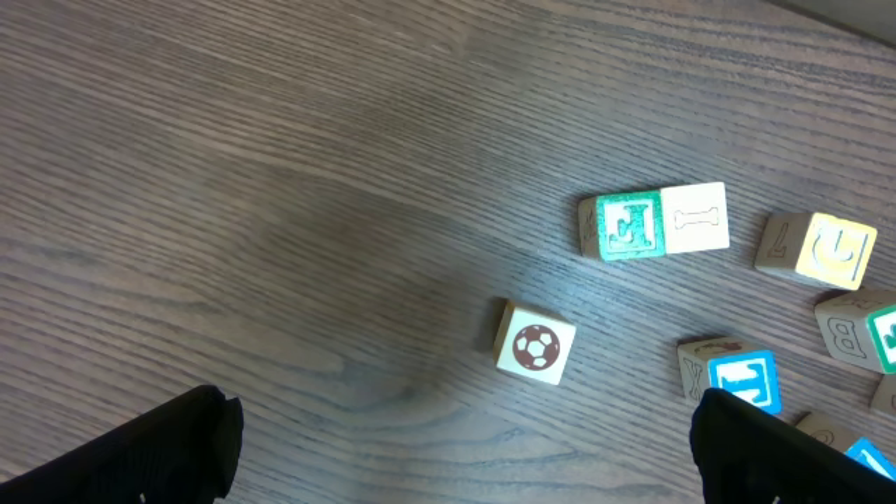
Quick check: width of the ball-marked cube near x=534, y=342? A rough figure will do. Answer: 33 mm
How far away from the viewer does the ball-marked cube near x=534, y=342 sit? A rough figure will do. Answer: 211 mm
